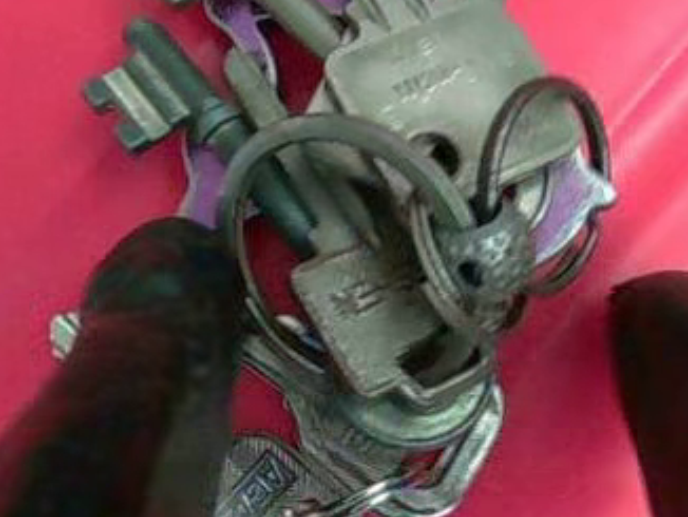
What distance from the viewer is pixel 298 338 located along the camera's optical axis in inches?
3.94

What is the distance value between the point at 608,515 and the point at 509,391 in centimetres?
2.0

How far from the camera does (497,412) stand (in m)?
0.101

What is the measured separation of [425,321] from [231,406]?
0.023 m

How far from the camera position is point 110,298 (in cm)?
8.4

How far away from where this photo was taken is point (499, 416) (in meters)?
0.101

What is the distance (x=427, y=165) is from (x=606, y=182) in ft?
0.085

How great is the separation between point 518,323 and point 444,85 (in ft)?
0.100

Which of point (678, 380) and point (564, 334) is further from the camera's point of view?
point (564, 334)

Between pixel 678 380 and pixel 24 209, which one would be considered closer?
pixel 678 380

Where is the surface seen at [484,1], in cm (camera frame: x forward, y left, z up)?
(9.7, -1.6, 3.0)

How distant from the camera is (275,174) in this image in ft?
0.321

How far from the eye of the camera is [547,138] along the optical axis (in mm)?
92

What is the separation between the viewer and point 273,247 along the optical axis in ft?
0.344

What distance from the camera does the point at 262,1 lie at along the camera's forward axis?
0.102 m

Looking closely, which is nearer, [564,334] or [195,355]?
[195,355]

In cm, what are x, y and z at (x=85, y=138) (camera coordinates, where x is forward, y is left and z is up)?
(11.2, 3.4, 1.6)

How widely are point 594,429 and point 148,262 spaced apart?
0.192 ft

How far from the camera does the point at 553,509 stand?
105 mm

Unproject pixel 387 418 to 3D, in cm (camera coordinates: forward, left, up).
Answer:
(9.6, -0.5, -1.8)

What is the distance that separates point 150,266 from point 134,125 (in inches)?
0.89
